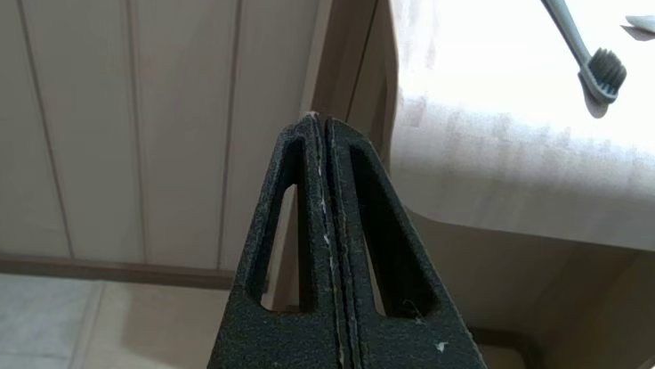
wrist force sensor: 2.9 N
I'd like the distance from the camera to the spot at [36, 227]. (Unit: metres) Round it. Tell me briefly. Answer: Approximately 0.97 m.
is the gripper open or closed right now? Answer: it's closed, with the two fingers pressed together.
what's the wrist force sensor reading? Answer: the wrist force sensor reads 2.9 N.
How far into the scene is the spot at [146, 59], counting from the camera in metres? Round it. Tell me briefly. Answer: It's about 0.69 m away.
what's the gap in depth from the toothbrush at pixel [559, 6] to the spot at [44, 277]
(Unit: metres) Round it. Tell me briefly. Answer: About 0.75 m.
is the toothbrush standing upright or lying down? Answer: it's lying down on the white surface.
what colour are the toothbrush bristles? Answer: dark grey or black
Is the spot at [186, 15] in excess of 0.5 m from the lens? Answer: Yep
